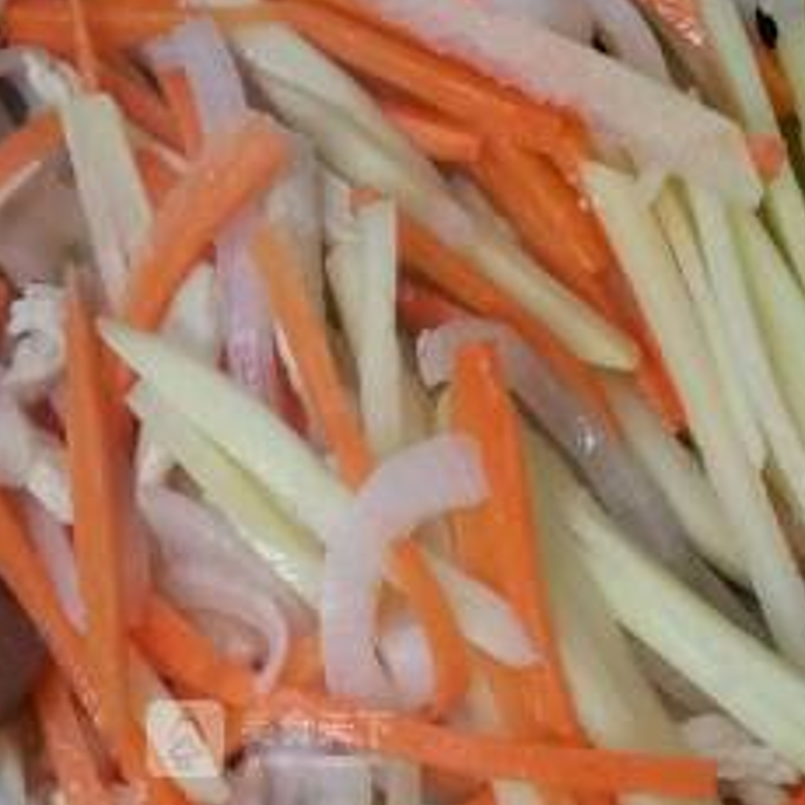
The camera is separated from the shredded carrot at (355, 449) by 22.5 in.
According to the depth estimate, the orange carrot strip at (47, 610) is 22.4 in from the camera.
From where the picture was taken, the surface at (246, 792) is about 22.6 in away.
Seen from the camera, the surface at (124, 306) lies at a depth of 22.9 in.
